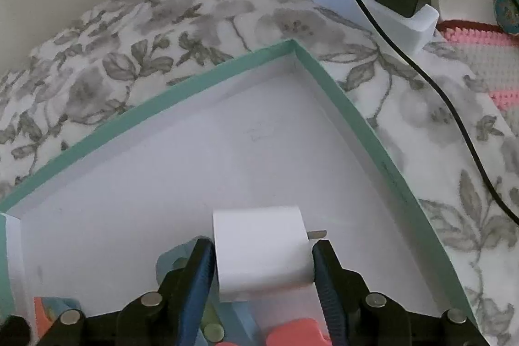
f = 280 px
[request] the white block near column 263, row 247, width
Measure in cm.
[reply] 3.9
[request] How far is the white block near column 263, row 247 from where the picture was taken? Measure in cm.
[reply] 11.3
